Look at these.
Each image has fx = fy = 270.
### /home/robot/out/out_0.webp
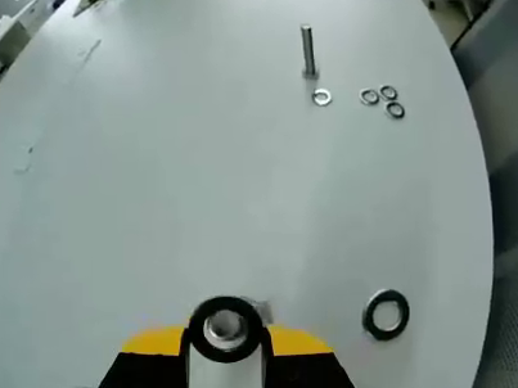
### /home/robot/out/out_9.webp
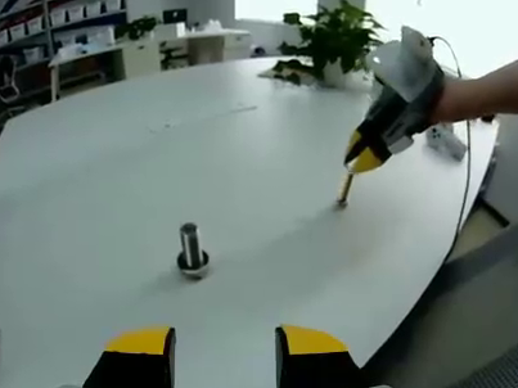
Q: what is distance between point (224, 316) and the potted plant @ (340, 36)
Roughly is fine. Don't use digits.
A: nine hundred sixty-five millimetres
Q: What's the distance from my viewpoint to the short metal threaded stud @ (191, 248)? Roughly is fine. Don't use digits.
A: two hundred sixty-eight millimetres
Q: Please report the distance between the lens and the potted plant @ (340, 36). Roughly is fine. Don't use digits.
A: eight hundred thirty-seven millimetres
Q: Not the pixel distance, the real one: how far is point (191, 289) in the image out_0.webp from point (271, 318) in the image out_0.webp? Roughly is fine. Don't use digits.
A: sixty-six millimetres
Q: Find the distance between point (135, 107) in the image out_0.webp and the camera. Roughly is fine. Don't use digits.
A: two hundred ninety millimetres
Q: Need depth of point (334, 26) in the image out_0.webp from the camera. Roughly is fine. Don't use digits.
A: two hundred eighty-three millimetres
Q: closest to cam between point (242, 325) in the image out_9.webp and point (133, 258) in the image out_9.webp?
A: point (242, 325) in the image out_9.webp
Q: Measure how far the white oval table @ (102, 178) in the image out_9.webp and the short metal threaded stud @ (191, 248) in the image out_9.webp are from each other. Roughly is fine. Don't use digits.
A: two hundred seventy-four millimetres
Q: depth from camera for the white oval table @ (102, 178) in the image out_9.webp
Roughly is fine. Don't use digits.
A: four hundred twenty-five millimetres
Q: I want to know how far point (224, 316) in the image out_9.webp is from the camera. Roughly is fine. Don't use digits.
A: two hundred fifty-eight millimetres
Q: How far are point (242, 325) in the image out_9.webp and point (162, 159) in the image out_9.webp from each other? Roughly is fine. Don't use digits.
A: three hundred forty-two millimetres
